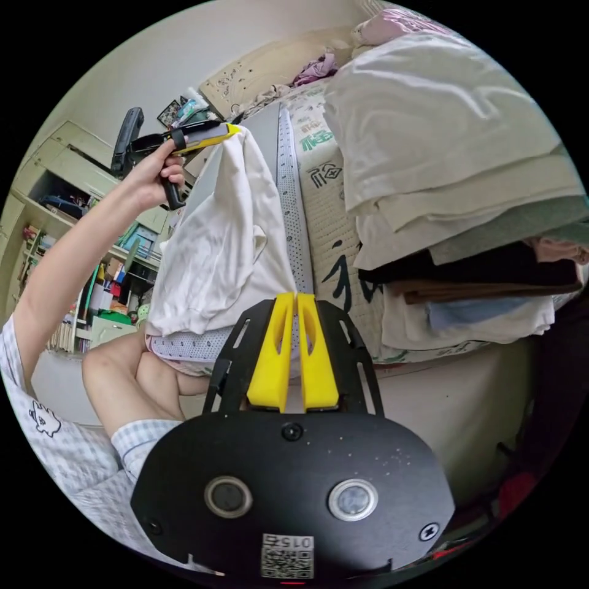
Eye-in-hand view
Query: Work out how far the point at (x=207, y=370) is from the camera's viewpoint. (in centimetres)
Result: Estimated at 40.1 cm.
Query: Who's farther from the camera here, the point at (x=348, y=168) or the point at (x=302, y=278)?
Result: The point at (x=302, y=278), it's more distant.
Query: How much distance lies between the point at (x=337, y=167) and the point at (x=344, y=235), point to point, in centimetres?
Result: Roughly 19.7 cm in a straight line.
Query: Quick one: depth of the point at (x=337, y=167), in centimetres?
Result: Looks like 31.5 cm.
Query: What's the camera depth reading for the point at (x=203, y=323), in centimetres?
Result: The camera is 32.1 cm from the point at (x=203, y=323).
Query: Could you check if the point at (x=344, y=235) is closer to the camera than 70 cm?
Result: Yes.
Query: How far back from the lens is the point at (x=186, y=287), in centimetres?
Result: Depth: 37.5 cm.
